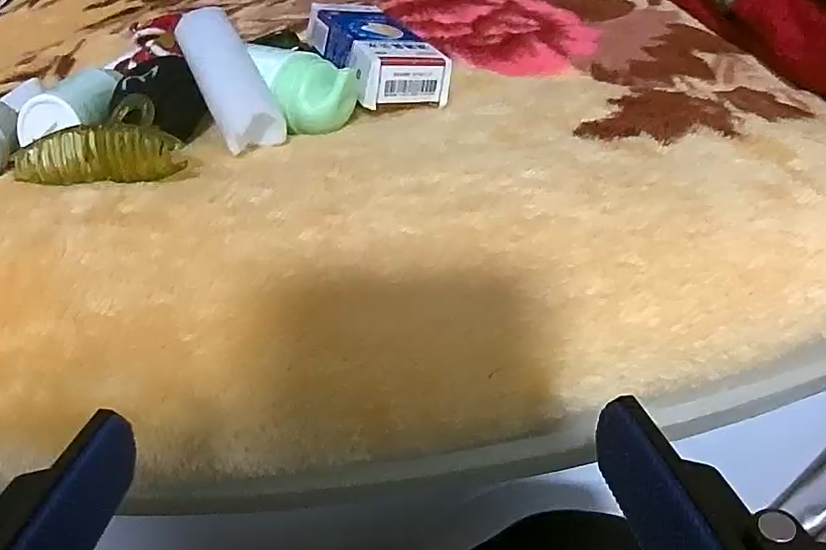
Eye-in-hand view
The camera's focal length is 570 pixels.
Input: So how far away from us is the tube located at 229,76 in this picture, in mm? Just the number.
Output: 271
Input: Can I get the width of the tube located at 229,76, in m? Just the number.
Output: 0.031
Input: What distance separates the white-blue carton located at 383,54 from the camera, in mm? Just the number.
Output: 309
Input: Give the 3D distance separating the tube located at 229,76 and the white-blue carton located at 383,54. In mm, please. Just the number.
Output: 90
